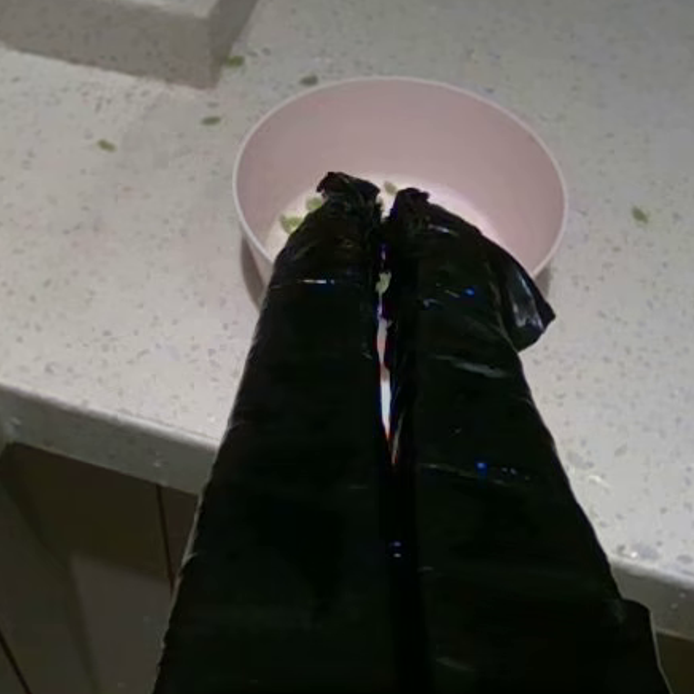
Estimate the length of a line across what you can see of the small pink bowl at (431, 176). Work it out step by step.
True size ≈ 12.2 cm
Edges: (234, 178), (560, 176)
Size in the image = √((560 - 234)² + (178 - 176)²) = 326 px
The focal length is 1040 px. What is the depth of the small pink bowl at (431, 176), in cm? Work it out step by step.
Distance = focal length · true size / size in the image = 1040 · 12.2 / 326 = 38.9 cm
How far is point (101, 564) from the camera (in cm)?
46.3
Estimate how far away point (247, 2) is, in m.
0.500
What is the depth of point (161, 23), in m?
0.450
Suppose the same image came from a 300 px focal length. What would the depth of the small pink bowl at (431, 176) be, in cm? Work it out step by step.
Distance = focal length · true size / size in the image = 300 · 12.2 / 326 = 11.2 cm
